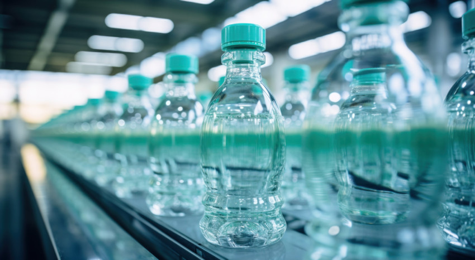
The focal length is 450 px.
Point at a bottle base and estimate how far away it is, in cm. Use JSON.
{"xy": [243, 228], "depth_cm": 34.9}
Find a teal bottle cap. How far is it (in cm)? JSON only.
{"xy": [243, 37], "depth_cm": 33.8}
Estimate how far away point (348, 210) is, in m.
0.32
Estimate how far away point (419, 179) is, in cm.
30.0
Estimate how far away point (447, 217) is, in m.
0.33
